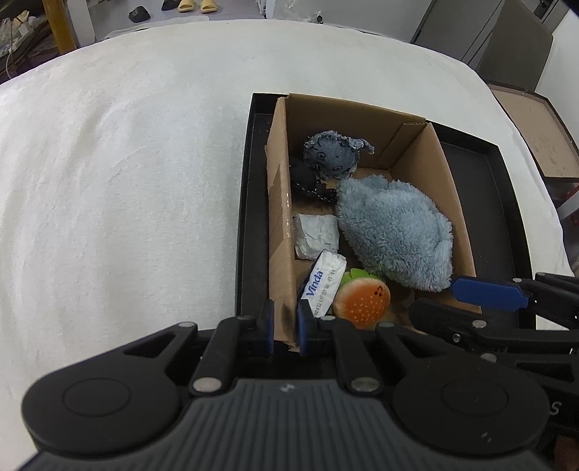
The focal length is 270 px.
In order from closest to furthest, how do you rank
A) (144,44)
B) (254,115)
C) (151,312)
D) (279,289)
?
1. (279,289)
2. (151,312)
3. (254,115)
4. (144,44)

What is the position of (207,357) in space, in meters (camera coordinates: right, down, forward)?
(-0.023, 0.034, 0.072)

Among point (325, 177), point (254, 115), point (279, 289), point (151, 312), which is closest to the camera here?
point (279, 289)

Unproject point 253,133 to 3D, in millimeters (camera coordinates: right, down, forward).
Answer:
(-38, -127, 298)

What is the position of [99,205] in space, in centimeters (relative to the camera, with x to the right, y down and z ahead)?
(-21.5, -4.2, 25.4)

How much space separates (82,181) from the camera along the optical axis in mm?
262

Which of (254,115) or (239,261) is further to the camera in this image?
(254,115)

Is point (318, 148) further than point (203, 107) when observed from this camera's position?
No

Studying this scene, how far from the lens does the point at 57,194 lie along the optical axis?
0.250 m

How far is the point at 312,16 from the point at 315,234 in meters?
1.441

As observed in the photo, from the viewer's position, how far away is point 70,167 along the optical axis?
26.6 cm

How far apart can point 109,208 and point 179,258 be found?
11.0 centimetres

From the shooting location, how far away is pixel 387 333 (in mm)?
88

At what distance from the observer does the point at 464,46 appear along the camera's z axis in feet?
2.880

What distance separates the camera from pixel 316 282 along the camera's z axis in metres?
0.170

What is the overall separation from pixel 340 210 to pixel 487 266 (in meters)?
0.248

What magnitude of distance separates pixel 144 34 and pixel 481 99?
2.554ft

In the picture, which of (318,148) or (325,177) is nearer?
(318,148)

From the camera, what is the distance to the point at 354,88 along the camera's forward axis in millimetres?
377

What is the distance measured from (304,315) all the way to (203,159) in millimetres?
240

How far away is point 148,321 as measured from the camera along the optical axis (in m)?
0.221

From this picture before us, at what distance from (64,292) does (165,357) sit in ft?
0.816

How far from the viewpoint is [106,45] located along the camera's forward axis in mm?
359
